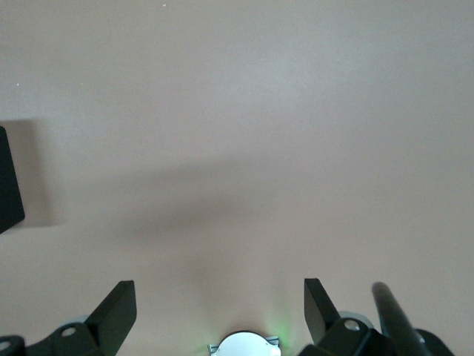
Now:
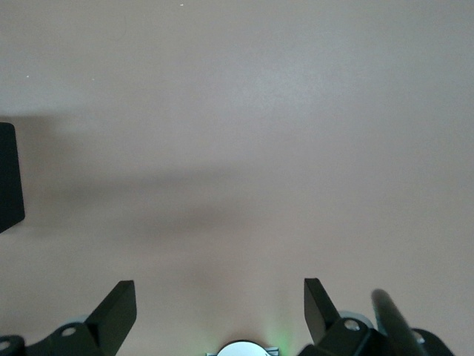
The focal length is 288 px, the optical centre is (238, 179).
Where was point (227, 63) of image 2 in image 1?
[213, 60]
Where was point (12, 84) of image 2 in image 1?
[2, 91]
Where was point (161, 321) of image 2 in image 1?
[163, 315]
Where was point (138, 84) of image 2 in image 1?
[126, 86]
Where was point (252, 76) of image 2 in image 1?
[238, 72]
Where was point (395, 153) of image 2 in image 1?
[384, 142]
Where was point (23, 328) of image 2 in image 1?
[31, 327]
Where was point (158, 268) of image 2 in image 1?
[156, 264]
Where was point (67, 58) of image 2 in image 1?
[54, 64]
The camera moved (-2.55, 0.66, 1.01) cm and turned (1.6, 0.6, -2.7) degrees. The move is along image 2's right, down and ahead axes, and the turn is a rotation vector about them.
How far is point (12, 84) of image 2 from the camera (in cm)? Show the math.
Match in image 1: (2, 91)
Lens distortion: small
With the camera's turn undone = (2, 91) rotated by (-1.6, -0.6, 2.7) degrees = (3, 88)
Disparity in x = 3 - 12 = -9 px, too small to triangulate
Depth by eye: about 60.1 cm
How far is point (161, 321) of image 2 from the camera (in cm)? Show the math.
Match in image 1: (163, 315)
Lens distortion: small
With the camera's turn undone = (163, 315) rotated by (-1.6, -0.6, 2.7) degrees = (152, 322)
Disparity in x = 152 - 161 = -9 px, too small to triangulate
Depth by eye: about 70.9 cm
